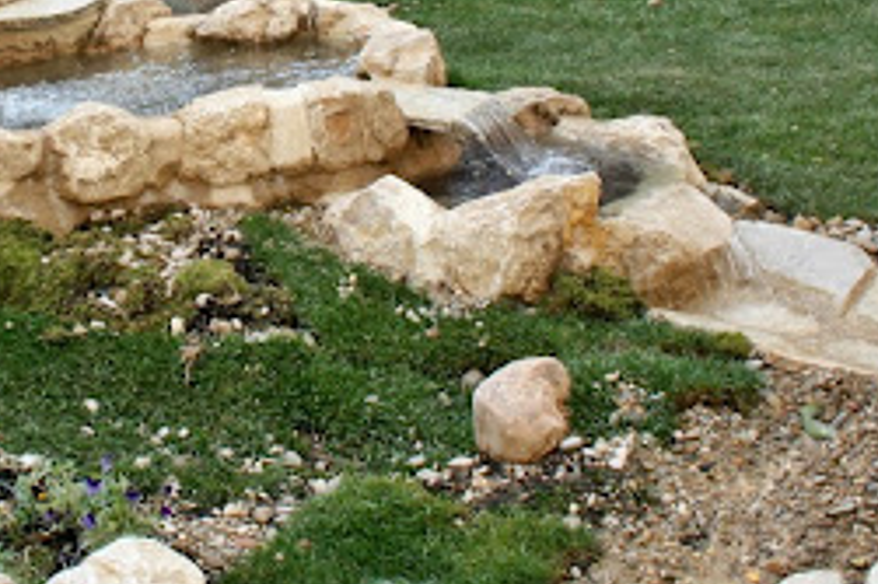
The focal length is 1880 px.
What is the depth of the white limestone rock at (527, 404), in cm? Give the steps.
Opposite edges: (523, 358), (522, 465)
True size ≈ 23.2 cm
Size in pixels = √((523 − 522)² + (465 − 358)²) = 107 px
Distance from the camera = focal length × true size / size in pixels = 1880 × 23.2 / 107 = 407.6 cm
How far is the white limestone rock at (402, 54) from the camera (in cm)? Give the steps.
Opposite edges: (356, 57), (444, 58)
True size ≈ 30.4 cm
Size in pixels = √((444 − 356)² + (58 − 57)²) = 88 px
Distance from the camera = focal length × true size / size in pixels = 1880 × 30.4 / 88 = 649.5 cm
